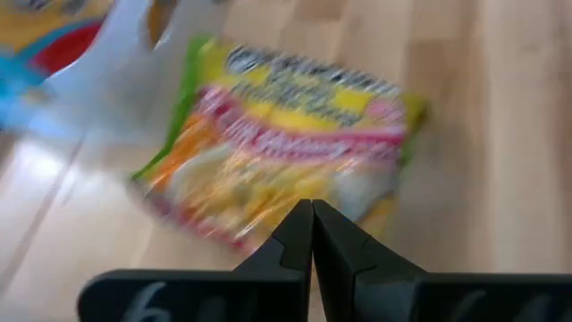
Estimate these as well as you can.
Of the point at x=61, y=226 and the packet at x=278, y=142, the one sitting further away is the point at x=61, y=226.
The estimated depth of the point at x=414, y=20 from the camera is 19.1 centimetres.
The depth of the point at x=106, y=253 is 17.3 centimetres.
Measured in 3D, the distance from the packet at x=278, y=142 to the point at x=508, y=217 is 11.2 centimetres.
